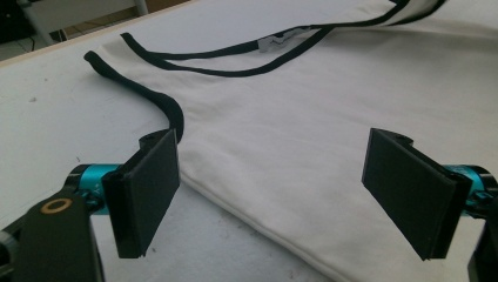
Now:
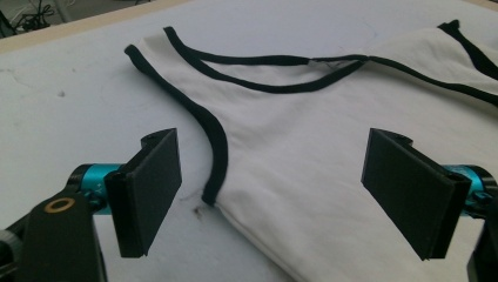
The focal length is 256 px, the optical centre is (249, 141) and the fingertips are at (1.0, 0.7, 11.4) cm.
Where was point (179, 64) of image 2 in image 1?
[138, 64]
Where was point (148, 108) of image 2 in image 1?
[113, 102]
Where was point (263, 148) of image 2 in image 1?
[220, 120]
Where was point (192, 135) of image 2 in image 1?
[152, 118]
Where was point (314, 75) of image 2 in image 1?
[267, 59]
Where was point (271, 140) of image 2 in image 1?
[228, 112]
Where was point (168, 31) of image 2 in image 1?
[125, 36]
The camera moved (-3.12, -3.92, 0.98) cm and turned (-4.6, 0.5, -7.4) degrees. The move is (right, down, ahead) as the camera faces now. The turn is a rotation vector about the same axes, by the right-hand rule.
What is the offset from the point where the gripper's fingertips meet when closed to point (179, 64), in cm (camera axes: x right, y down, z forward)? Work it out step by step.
Match in image 1: (138, 64)
Lens distortion: small
With the camera's turn undone = (138, 64) rotated by (4.6, -0.5, 7.4) degrees = (144, 26)
Disparity in y = 26 - 64 = -38 px
Pixels from centre = 26 - 141 = -115 px
Depth = (focal length * move down - pixels from centre * move ahead) / disparity = (256 * (-3.92) - (-115) * 0.98) / (-38) = (-1003.52 - (-112.7)) / (-38) = -890.82 / (-38) = 23.4 cm
Right of the camera = (x - centre x) * depth / focal length = (179 - 249) * 23.4 / 256 = -6.4 cm
Down from the camera = (y - centre y) * depth / focal length = (64 - 141) * 23.4 / 256 = -7.0 cm
Offset = (right, down, depth) - fingertips = (-6.4, -7.0, 23.4) - (1.0, 0.7, 11.4) = (-7.4, -7.7, 12.0) cm
Would closing now pinch that exact spot? no
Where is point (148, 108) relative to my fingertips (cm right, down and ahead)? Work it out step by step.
Match in image 1: (113, 102)
Lens distortion: small
With the camera's turn undone = (113, 102) rotated by (4.6, -0.5, 7.4) degrees = (115, 63)
Disparity in y = 63 - 108 = -45 px
Pixels from centre = 63 - 141 = -78 px
Depth = (focal length * move down - pixels from centre * move ahead) / disparity = (256 * (-3.92) - (-78) * 0.98) / (-45) = (-1003.52 - (-76.44)) / (-45) = -927.08 / (-45) = 20.6 cm
Right of the camera = (x - centre x) * depth / focal length = (148 - 249) * 20.6 / 256 = -8.1 cm
Down from the camera = (y - centre y) * depth / focal length = (108 - 141) * 20.6 / 256 = -2.7 cm
Offset = (right, down, depth) - fingertips = (-8.1, -2.7, 20.6) - (1.0, 0.7, 11.4) = (-9.1, -3.4, 9.2) cm
Would closing now pinch that exact spot? no
